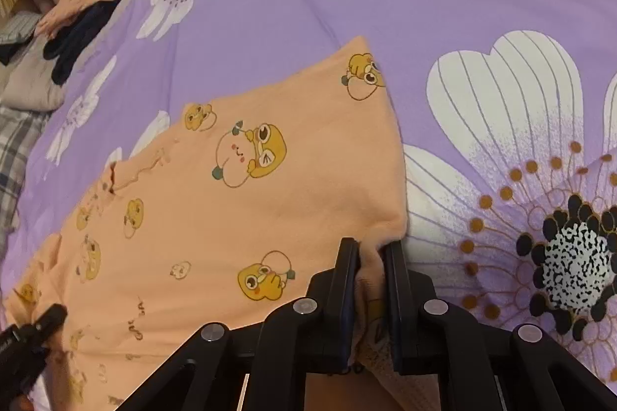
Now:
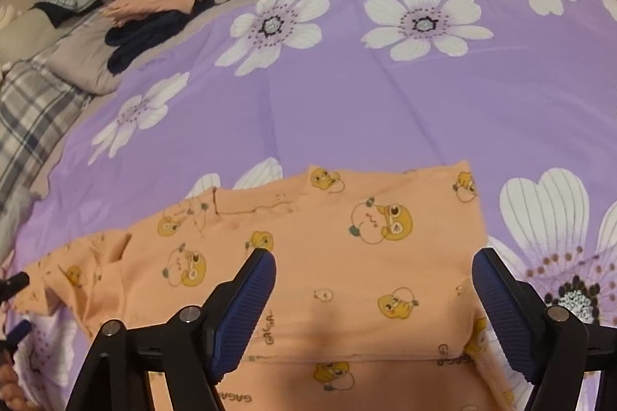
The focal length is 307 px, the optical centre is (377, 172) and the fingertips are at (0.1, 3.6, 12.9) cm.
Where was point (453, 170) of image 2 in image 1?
[342, 54]
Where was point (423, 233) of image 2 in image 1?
[300, 160]
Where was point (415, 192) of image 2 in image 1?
[291, 98]
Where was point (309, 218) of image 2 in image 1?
[176, 169]
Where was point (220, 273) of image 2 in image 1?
[108, 258]
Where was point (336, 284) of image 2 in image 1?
[195, 254]
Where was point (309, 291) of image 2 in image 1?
[167, 268]
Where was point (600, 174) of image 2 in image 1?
[589, 34]
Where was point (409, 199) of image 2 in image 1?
[282, 112]
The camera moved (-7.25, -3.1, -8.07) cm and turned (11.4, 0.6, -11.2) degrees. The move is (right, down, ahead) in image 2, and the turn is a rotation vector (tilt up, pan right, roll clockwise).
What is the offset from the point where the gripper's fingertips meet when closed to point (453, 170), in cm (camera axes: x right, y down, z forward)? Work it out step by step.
Match in image 1: (342, 54)
Lens distortion: small
Corrected for the turn = (342, 54) rotated by (-11.4, -0.6, 11.2) degrees = (357, 115)
Parallax in x = 357 - 453 = -96 px
Pixels from centre = 357 - 377 = -20 px
Depth = (focal length * move right - pixels from centre * move ahead) / parallax = (307 * (-7.25) - (-20) * (-8.07)) / (-96) = (-2225.75 - 161.4) / (-96) = -2387.15 / (-96) = 24.9 cm
Right of the camera = (x - centre x) * depth / focal length = (453 - 377) * 24.9 / 307 = 6.2 cm
Down from the camera = (y - centre y) * depth / focal length = (170 - 172) * 24.9 / 307 = -0.2 cm
Offset = (right, down, depth) - fingertips = (6.2, -0.2, 24.9) - (0.1, 3.6, 12.9) = (6.1, -3.8, 12.0) cm
Between the fingers? no
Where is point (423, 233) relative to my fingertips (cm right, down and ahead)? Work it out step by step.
Match in image 1: (300, 160)
Lens distortion: small
Corrected for the turn = (300, 160) rotated by (-11.4, -0.6, 11.2) degrees = (294, 206)
Parallax in x = 294 - 423 = -129 px
Pixels from centre = 294 - 377 = -83 px
Depth = (focal length * move right - pixels from centre * move ahead) / parallax = (307 * (-7.25) - (-83) * (-8.07)) / (-129) = (-2225.75 - 669.81) / (-129) = -2895.56 / (-129) = 22.4 cm
Right of the camera = (x - centre x) * depth / focal length = (423 - 377) * 22.4 / 307 = 3.4 cm
Down from the camera = (y - centre y) * depth / focal length = (233 - 172) * 22.4 / 307 = 4.5 cm
Offset = (right, down, depth) - fingertips = (3.4, 4.5, 22.4) - (0.1, 3.6, 12.9) = (3.3, 0.9, 9.5) cm
Between the fingers? no
